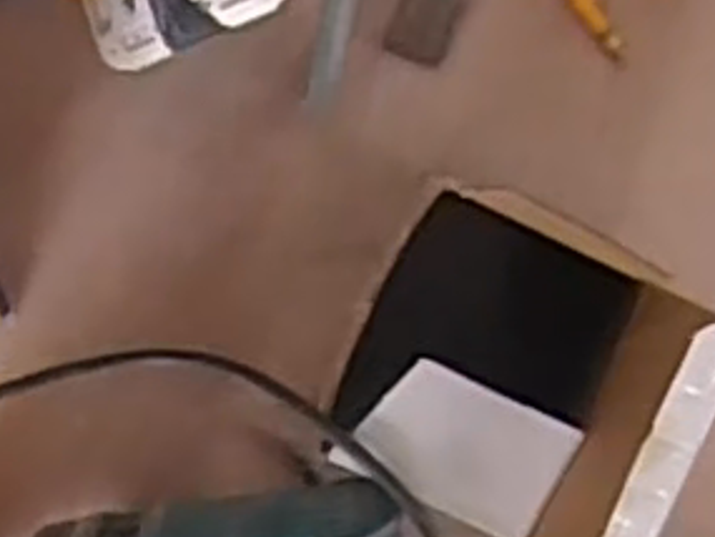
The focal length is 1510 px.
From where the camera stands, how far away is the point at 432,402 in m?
0.567

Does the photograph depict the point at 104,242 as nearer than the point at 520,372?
No

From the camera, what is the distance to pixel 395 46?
0.634 meters

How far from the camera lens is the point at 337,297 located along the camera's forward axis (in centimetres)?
63.8

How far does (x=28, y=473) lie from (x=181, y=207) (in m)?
0.137

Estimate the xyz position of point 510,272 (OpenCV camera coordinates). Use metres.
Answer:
(0.059, 0.002, 0.587)

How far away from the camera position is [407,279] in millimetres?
581

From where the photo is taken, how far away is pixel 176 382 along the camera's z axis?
0.640 metres

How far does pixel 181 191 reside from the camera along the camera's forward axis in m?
0.640

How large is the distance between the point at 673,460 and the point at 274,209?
21.7 cm

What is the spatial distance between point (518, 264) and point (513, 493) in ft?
0.291

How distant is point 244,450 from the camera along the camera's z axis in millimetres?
648

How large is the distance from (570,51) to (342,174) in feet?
0.365

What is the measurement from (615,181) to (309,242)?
13.5 cm

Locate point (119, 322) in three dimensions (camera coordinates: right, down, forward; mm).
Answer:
(-102, 23, 645)

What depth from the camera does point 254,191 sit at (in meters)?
0.638

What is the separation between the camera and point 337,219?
0.640 meters

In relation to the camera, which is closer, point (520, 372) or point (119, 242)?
point (520, 372)

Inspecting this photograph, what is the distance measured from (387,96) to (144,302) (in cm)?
13.6

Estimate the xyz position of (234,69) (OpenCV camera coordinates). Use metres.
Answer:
(-0.051, -0.083, 0.630)
